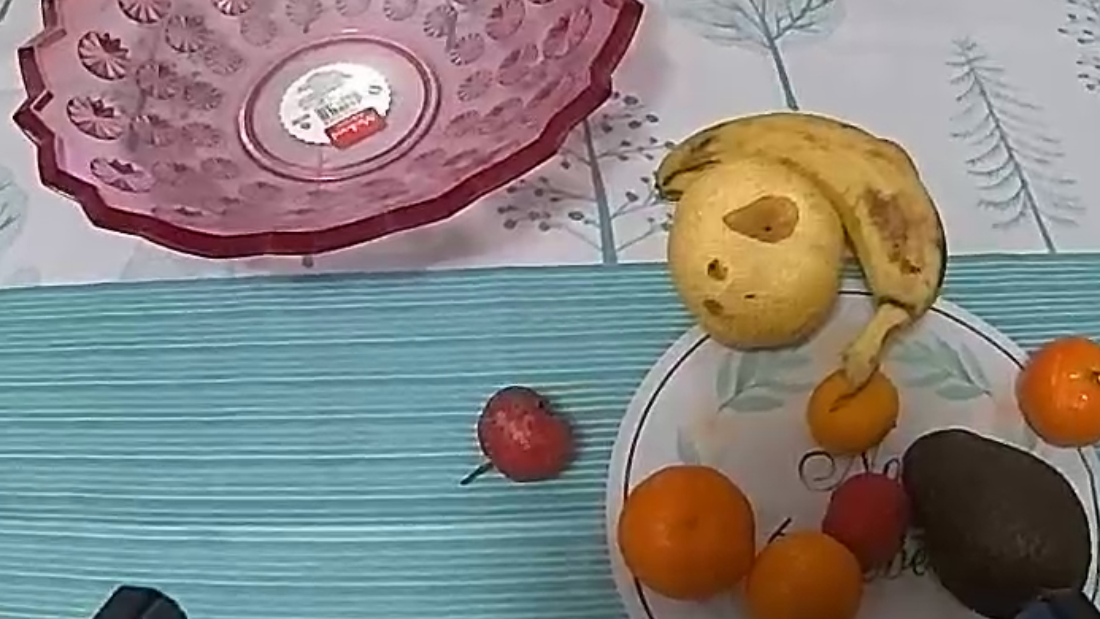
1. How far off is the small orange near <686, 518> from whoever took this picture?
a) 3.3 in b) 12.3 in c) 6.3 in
b)
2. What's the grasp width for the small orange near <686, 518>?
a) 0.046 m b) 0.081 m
a)
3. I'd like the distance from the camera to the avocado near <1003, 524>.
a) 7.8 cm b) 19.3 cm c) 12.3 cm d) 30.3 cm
d)
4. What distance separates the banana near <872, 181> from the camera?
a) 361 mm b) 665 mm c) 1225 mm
a)
